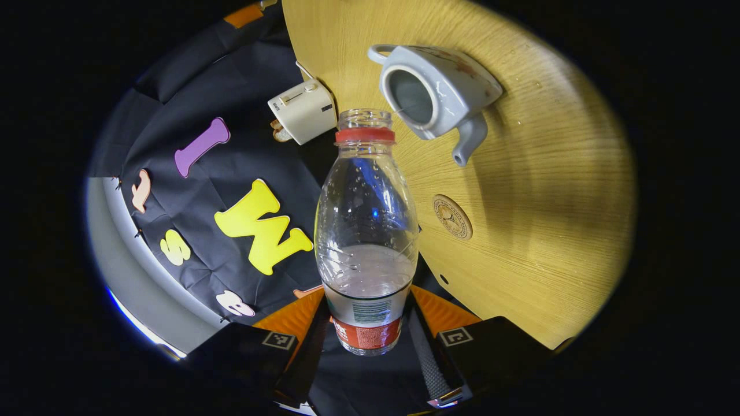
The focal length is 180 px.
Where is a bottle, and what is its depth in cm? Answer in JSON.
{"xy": [366, 233], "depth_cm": 8.8}
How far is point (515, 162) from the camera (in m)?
0.114
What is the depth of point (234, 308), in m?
0.656
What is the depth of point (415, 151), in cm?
26.3
